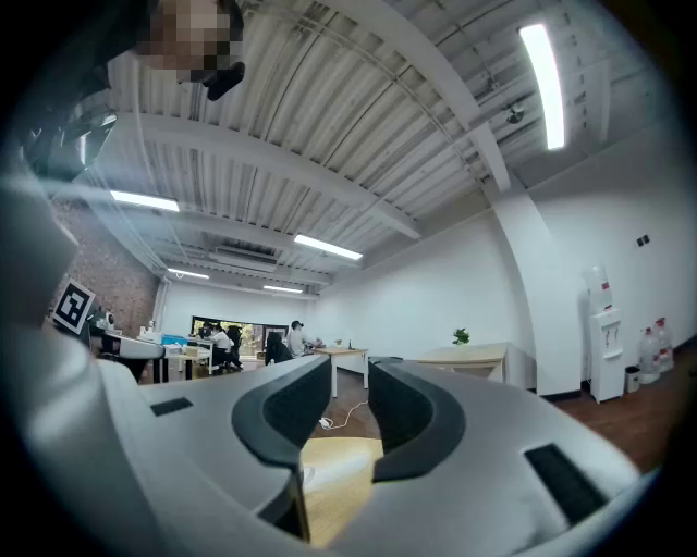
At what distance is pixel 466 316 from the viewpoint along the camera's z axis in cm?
204.1

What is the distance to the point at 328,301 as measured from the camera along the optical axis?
5.27m

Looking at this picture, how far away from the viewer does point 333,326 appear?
4.81m

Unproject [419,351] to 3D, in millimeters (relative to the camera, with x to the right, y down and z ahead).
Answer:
(1195, 1289, 2545)

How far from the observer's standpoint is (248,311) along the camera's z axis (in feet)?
15.21

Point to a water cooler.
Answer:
(602, 325)

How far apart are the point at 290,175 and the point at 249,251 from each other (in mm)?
2465

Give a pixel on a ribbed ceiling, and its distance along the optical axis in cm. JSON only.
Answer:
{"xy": [326, 131], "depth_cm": 136.8}

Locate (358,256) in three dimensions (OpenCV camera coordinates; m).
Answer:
(0.158, -0.349, 2.811)

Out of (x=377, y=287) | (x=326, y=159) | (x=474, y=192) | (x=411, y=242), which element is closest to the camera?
(x=326, y=159)

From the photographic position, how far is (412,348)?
268.0cm

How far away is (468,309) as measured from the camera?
2.03 metres

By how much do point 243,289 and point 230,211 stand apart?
9.609 ft

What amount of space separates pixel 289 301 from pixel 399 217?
4.49 metres

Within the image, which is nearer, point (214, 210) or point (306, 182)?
point (306, 182)

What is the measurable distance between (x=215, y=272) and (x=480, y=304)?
623.6 cm

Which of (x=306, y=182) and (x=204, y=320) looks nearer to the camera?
(x=306, y=182)

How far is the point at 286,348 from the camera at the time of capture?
2422mm

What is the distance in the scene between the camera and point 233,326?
4.31 meters
